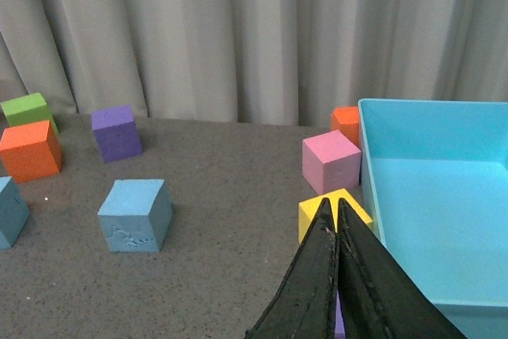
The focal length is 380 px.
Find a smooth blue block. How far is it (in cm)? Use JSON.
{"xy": [134, 214], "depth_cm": 40.7}
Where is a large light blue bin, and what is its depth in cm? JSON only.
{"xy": [482, 204], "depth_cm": 50.8}
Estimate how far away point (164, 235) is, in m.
0.458
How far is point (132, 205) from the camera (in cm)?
41.8
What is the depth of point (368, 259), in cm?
7.5
